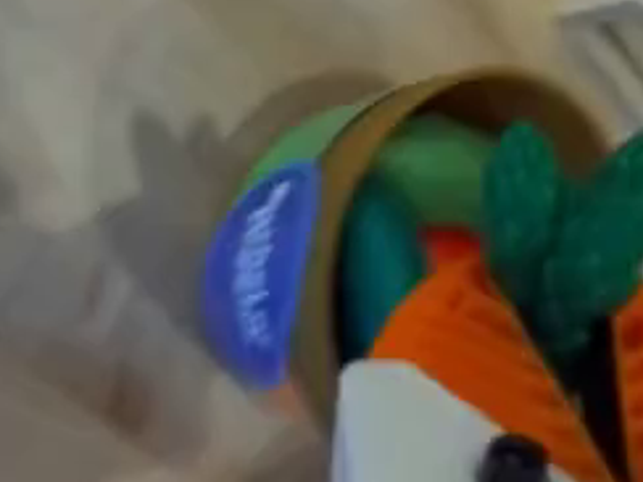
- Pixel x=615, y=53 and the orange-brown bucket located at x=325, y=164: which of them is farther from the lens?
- Pixel x=615, y=53.
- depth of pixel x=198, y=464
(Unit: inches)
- 14.2 inches.
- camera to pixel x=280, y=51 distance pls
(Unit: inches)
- 14.6 inches.
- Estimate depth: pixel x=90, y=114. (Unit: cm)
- 33.0 centimeters.
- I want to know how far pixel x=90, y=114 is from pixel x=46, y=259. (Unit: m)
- 0.052 meters.
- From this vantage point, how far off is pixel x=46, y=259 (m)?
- 0.324 meters.
